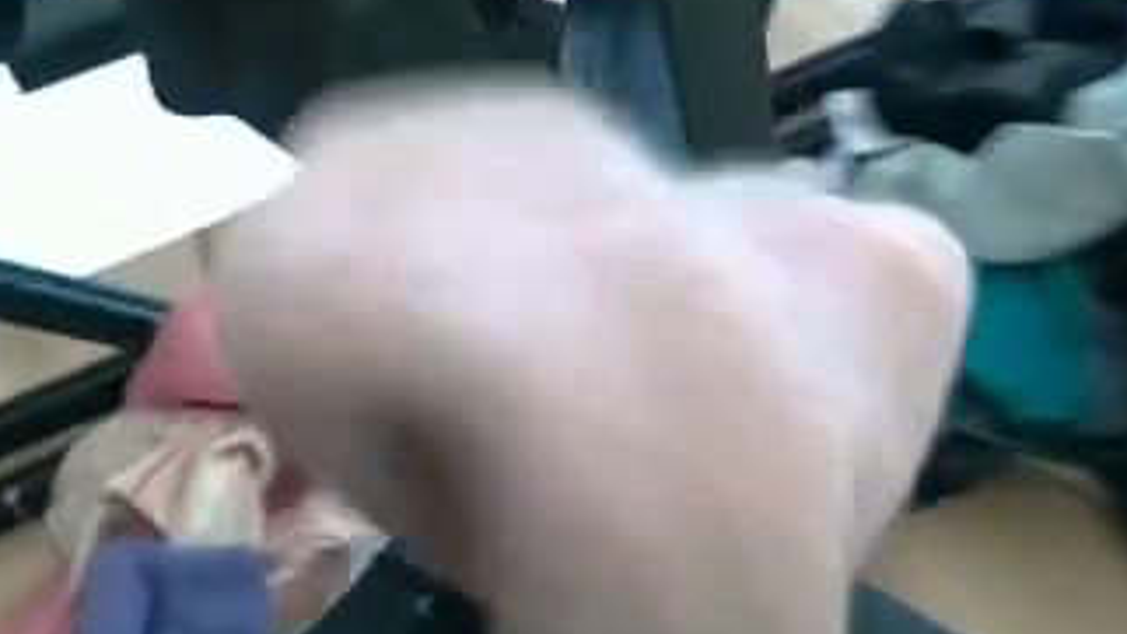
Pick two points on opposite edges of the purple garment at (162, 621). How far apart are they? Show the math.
Actual span: about 7.2 cm
Edges: (78, 621), (271, 621)
Span in pixels = 271 - 78 = 193 px
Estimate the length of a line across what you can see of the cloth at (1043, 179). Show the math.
Actual span: about 5.0 cm
Edges: (1025, 125), (1068, 251)
Span in pixels = sqrt((1068 - 1025)^2 + (251 - 125)^2) = 133 px
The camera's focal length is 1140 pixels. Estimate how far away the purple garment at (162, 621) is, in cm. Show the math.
Distance from the camera = focal length * actual span / span in pixels = 1140 * 7.2 / 193 = 42.5 cm
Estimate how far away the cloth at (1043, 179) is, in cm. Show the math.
Distance from the camera = focal length * actual span / span in pixels = 1140 * 5.0 / 133 = 42.9 cm
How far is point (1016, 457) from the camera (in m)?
0.42
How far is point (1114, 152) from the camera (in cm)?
40.8
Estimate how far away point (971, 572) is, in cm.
40.3
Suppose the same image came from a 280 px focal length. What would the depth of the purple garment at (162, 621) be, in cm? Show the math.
Distance from the camera = focal length * actual span / span in pixels = 280 * 7.2 / 193 = 10.4 cm
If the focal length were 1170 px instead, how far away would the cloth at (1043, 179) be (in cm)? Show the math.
Distance from the camera = focal length * actual span / span in pixels = 1170 * 5.0 / 133 = 44.0 cm
